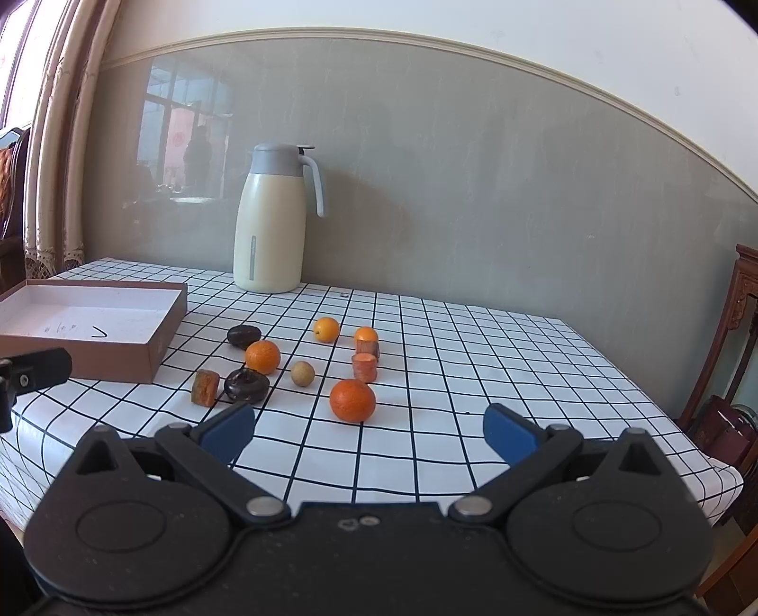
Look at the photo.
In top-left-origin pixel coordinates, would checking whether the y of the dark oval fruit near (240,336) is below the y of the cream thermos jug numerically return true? no
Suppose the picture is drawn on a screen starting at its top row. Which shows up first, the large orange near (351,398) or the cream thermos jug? the cream thermos jug
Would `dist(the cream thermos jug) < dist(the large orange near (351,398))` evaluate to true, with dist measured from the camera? no
